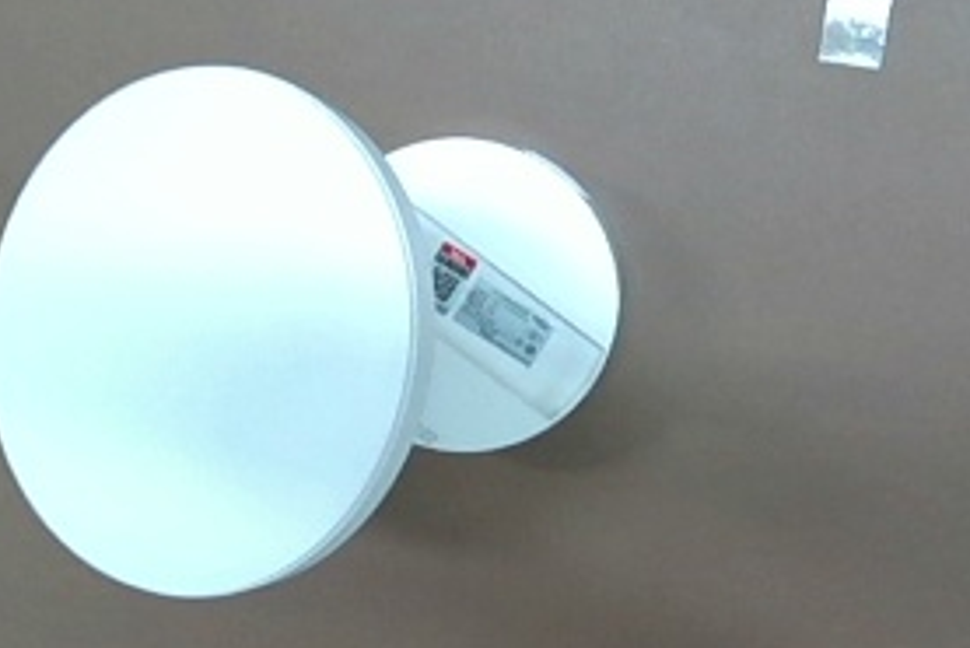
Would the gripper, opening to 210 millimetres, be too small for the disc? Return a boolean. False
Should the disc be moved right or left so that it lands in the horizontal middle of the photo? right
